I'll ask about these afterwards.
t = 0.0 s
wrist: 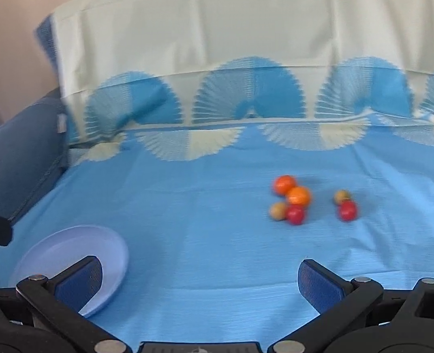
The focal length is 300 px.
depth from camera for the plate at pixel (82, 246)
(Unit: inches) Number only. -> 17.2
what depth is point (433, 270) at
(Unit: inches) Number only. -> 11.9
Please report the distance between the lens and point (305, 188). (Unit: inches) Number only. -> 17.6
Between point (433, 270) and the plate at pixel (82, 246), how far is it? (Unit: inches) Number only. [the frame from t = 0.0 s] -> 19.9
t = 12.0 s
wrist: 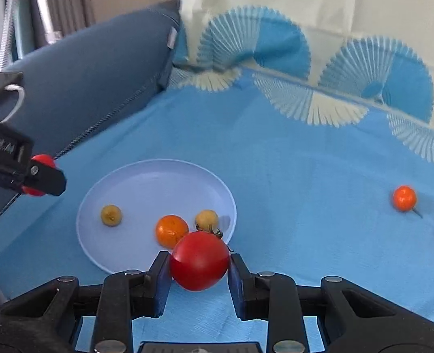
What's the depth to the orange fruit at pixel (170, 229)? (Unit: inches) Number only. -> 12.7
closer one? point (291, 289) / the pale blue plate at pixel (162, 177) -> point (291, 289)
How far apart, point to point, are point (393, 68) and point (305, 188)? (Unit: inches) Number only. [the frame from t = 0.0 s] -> 16.4
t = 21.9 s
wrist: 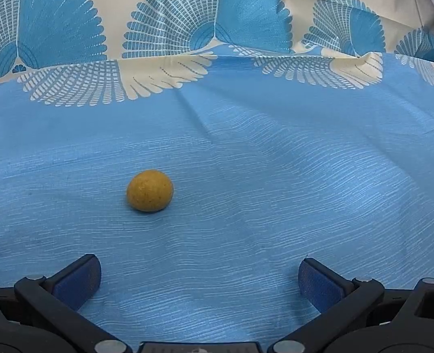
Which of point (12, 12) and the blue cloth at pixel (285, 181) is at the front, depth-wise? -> blue cloth at pixel (285, 181)
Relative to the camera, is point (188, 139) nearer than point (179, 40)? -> yes
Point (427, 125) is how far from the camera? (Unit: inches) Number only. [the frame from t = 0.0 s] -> 22.8
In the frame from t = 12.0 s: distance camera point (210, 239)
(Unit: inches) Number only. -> 5.0
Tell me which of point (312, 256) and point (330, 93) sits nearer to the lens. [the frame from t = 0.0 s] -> point (312, 256)
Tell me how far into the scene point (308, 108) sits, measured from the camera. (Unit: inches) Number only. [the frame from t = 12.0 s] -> 22.3
